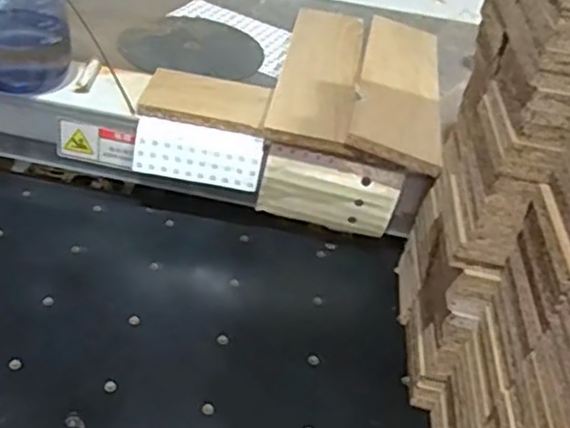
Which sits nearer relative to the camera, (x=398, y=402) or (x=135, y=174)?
(x=398, y=402)

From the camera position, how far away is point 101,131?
2.221 ft

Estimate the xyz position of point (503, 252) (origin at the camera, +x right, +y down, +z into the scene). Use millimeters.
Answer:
(151, 27, 496)

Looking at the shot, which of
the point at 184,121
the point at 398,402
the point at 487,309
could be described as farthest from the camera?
the point at 184,121

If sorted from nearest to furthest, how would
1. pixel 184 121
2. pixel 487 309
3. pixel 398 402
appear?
pixel 487 309, pixel 398 402, pixel 184 121

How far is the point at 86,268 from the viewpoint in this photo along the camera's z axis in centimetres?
64.6

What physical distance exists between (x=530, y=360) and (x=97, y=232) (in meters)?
0.44

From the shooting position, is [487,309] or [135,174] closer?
[487,309]

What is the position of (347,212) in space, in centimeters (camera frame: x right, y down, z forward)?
(6.1, -0.2, 69.7)

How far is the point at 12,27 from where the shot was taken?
0.70 metres

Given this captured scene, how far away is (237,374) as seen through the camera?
577mm

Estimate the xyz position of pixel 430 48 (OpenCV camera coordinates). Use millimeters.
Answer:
(181, -212, 881)

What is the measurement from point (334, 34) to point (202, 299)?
0.42 m

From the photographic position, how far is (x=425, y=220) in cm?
65.6

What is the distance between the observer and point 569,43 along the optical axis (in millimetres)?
417

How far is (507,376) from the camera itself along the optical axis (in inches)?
17.97

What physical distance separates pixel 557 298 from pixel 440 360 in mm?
169

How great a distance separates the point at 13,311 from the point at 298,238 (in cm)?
31.0

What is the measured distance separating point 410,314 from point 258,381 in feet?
0.55

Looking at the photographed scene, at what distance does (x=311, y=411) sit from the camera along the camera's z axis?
56.1 centimetres

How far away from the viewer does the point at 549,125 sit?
1.446 feet

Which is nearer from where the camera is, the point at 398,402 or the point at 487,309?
the point at 487,309

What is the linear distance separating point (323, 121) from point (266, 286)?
0.582ft
